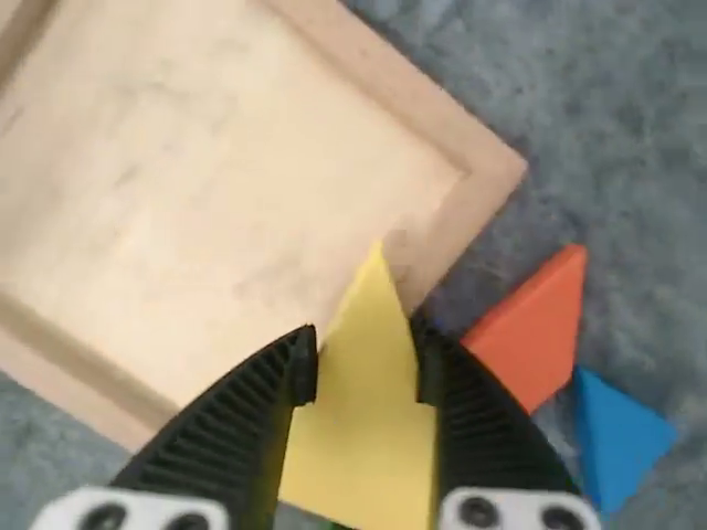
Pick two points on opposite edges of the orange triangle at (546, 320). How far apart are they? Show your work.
Physical size ≈ 2.2 cm
Endpoints: (515, 288), (574, 350)
Size in the image = √((574 − 515)² + (350 − 288)²) = 86 px
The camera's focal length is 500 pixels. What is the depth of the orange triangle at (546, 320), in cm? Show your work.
Depth = focal length × physical size ÷ size in the image = 500 × 2.2 ÷ 86 = 12.8 cm
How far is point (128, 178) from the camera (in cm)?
12.4
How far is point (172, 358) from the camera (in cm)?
13.3
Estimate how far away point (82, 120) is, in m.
0.12
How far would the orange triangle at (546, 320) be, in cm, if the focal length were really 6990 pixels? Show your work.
Depth = focal length × physical size ÷ size in the image = 6990 × 2.2 ÷ 86 = 178.8 cm
